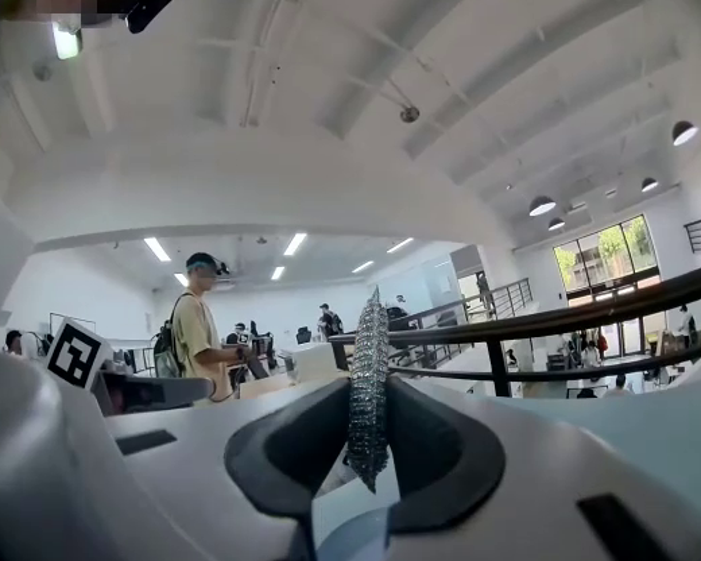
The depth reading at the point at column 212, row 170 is 5 feet.
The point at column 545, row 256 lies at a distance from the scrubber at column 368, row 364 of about 25 feet.
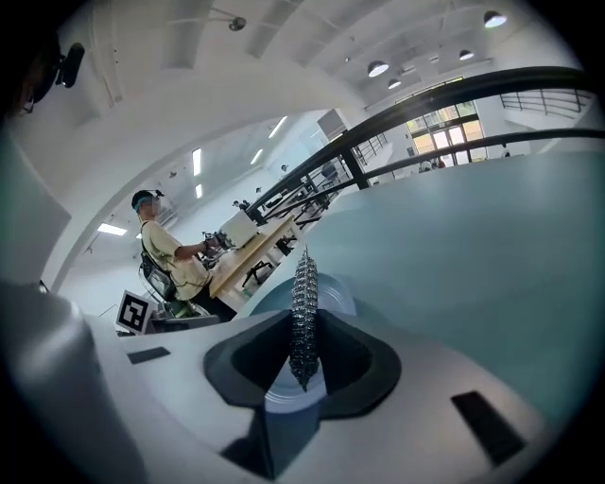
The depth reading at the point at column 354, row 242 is 1 foot.
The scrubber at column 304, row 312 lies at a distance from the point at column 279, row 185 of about 4 feet.
